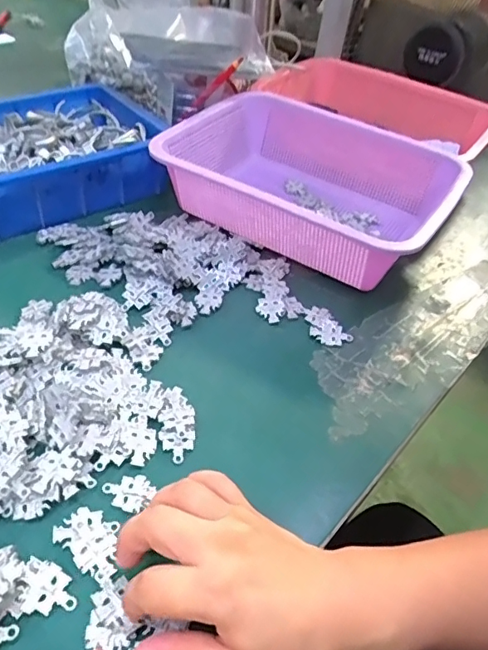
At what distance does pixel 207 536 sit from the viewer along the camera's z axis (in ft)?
0.88

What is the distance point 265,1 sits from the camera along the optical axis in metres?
0.74

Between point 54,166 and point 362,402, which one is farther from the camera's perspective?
point 54,166

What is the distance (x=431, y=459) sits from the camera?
1238mm

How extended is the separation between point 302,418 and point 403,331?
14.6 centimetres

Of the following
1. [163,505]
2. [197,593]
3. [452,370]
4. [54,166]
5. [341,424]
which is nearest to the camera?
[197,593]

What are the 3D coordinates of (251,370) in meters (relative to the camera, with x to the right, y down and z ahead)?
(0.006, 0.038, 0.434)

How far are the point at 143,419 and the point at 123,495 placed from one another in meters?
0.06

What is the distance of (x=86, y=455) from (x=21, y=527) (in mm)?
56

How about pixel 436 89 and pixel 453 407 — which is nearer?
pixel 436 89

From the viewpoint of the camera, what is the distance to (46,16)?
1.02 m

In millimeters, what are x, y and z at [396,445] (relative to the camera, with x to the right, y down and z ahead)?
(115, 91, 392)

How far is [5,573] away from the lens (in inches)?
11.33

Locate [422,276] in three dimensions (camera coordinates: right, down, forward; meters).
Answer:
(0.191, -0.052, 0.556)

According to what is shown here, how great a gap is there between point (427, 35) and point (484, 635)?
2.765 feet

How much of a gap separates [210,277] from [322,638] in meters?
0.33

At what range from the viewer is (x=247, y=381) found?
424 millimetres

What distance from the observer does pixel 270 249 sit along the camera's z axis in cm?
54.7

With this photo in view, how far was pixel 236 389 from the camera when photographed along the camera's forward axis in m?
0.42

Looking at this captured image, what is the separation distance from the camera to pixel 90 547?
311 millimetres

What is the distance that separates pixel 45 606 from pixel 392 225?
0.51 meters

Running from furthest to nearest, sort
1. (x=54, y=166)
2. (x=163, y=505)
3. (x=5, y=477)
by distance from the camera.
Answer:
(x=54, y=166) → (x=5, y=477) → (x=163, y=505)
